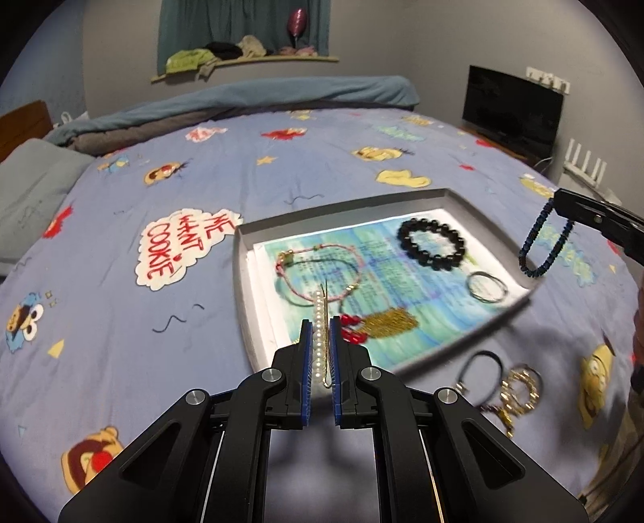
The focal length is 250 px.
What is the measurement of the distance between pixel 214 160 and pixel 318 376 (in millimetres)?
524

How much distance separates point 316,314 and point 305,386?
59 millimetres

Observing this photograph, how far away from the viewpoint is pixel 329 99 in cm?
91.3

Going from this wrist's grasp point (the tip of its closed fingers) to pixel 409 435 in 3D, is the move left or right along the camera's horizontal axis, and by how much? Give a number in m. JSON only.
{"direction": "right", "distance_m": 0.023}

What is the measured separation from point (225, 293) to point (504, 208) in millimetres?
459

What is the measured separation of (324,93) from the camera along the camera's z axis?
898 mm

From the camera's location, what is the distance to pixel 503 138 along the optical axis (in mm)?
1080

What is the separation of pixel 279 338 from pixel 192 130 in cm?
83.7

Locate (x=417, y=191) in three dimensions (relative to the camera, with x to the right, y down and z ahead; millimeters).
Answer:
(127, -99, 303)

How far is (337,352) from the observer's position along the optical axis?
91 mm

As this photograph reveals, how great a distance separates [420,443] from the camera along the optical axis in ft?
0.157

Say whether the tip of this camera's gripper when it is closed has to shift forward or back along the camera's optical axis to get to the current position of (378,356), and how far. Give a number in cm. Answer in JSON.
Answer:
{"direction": "forward", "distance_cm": 5.0}

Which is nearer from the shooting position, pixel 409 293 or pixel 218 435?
pixel 218 435

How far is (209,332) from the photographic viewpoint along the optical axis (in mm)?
193

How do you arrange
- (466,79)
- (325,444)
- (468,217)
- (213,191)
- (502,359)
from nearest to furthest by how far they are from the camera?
(325,444) → (502,359) → (468,217) → (213,191) → (466,79)

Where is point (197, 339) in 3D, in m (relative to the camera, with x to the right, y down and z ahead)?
(-0.106, 0.063, 0.186)

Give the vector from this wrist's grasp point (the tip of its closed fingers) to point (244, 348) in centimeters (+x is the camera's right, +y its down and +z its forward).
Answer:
(-6.2, 3.2, 5.4)

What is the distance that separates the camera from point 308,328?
0.372 ft

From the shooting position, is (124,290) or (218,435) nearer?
(218,435)

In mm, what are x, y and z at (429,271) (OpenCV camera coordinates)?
(114, 6, 247)

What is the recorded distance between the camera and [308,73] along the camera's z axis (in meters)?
1.699

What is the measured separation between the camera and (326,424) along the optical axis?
0.474ft

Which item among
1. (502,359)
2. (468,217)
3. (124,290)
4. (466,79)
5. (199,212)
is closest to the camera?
(502,359)

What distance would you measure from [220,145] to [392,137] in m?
0.471

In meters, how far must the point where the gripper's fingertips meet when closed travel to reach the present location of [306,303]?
0.090

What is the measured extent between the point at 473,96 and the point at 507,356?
177.9 cm
